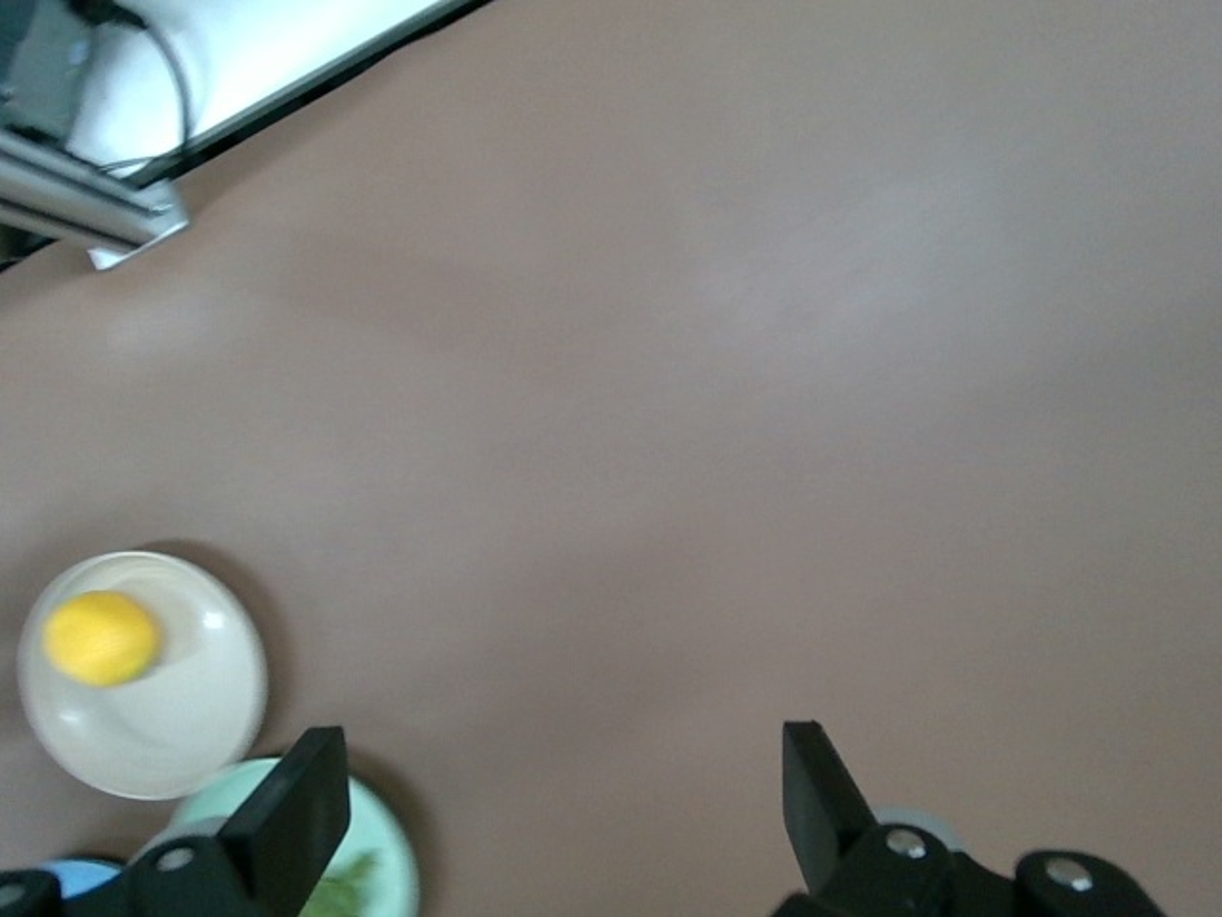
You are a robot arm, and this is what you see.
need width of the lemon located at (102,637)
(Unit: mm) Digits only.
78
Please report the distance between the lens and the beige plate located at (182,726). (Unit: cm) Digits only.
59.5
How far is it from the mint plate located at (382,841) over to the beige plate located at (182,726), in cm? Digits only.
18.8
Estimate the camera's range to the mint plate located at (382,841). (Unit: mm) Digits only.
583
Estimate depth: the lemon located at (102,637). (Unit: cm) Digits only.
55.1
